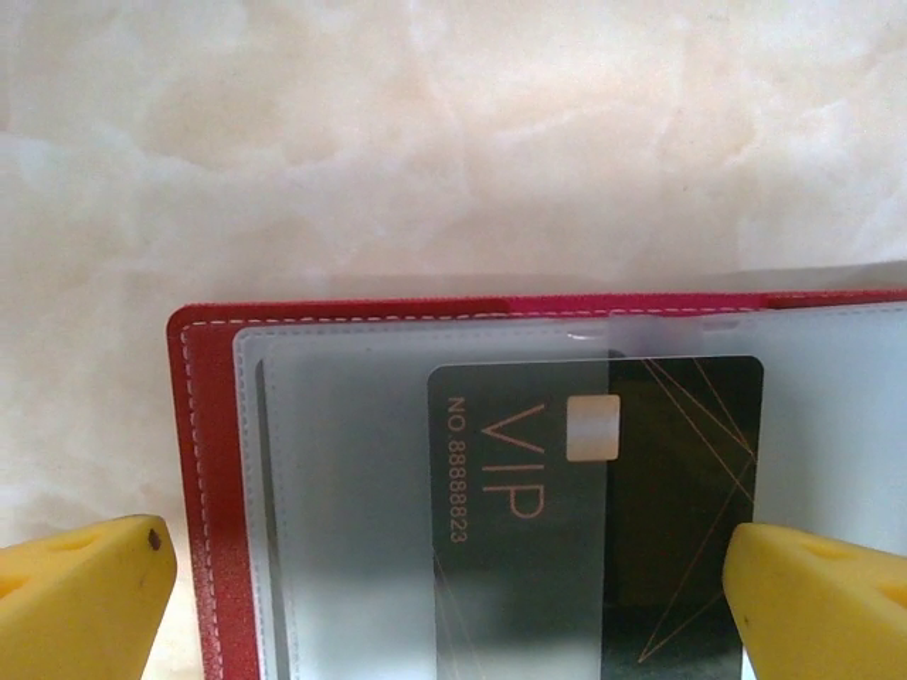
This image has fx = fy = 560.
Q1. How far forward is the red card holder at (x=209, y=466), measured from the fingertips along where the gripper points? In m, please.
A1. 0.010 meters

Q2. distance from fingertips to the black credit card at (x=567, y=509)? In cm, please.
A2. 2.1 centimeters

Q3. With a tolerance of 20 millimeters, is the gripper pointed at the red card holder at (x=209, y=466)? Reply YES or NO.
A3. NO

